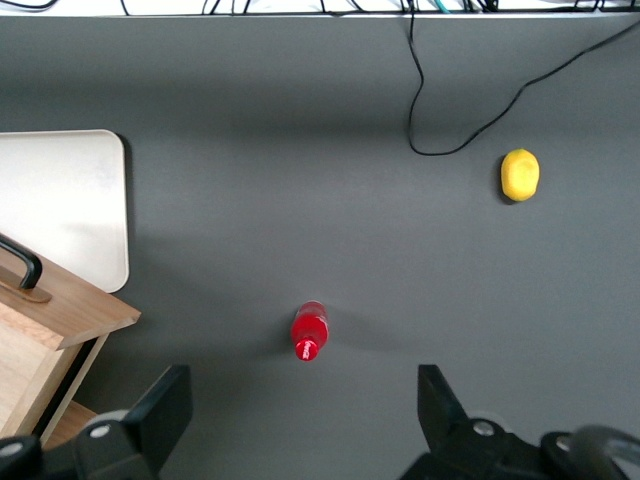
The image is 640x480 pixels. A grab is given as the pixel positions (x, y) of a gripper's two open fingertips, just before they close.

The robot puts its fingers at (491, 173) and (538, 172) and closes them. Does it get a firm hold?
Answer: Yes

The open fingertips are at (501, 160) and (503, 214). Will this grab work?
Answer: No

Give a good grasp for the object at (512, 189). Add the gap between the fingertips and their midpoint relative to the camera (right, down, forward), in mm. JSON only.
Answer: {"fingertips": [[512, 149], [516, 203]], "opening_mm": 90, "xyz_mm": [312, -105, 632]}

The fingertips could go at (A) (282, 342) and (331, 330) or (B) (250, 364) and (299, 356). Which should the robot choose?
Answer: A

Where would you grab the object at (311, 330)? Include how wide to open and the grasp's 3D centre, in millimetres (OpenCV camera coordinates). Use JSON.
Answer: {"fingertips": [[284, 344], [331, 337]], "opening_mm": 60, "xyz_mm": [-21, 127, 487]}

